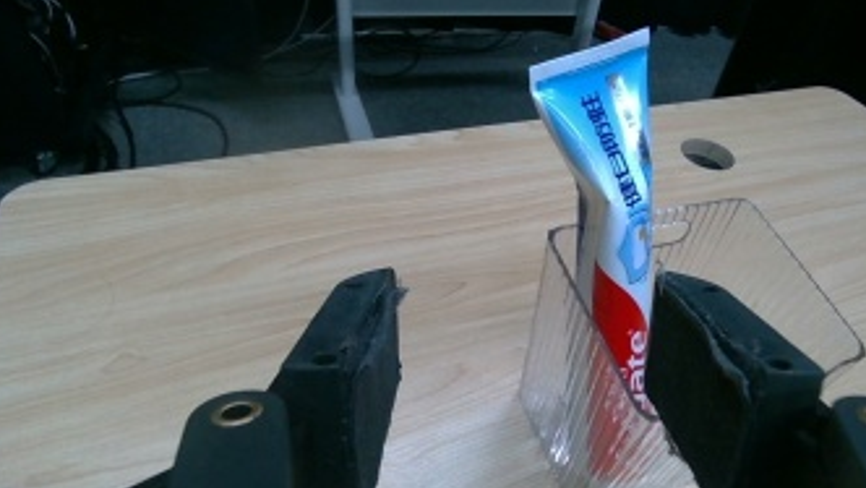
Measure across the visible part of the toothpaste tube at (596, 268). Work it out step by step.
Physical size ≈ 16.6 cm
Edge pixels: (589, 50), (604, 475)
Apparent size = √((604 - 589)² + (475 - 50)²) = 425 px
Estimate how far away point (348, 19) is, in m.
1.522
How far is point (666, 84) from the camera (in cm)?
202.3
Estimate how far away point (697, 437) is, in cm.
8.3
